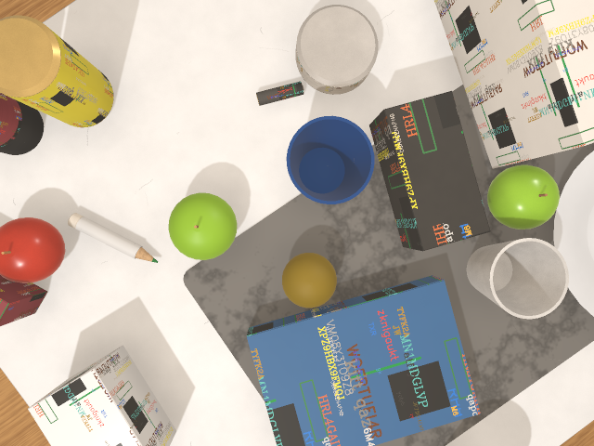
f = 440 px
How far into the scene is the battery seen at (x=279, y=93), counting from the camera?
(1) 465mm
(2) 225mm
1

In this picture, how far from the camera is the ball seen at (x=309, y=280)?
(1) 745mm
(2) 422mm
2

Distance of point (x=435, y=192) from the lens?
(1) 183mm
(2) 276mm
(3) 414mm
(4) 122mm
3

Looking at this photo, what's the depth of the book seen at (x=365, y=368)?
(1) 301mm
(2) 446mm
2

